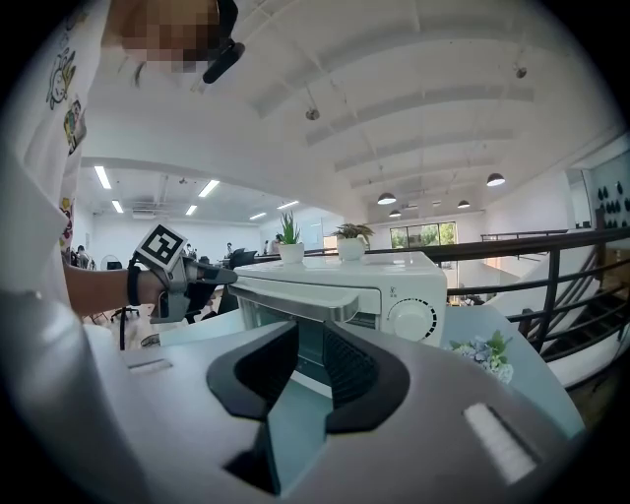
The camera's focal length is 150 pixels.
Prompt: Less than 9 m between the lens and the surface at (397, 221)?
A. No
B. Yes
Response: B

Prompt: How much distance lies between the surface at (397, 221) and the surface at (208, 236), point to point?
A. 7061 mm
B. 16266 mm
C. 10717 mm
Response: A

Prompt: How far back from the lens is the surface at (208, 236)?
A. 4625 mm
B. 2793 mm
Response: A

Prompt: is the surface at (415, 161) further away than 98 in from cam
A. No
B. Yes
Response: B

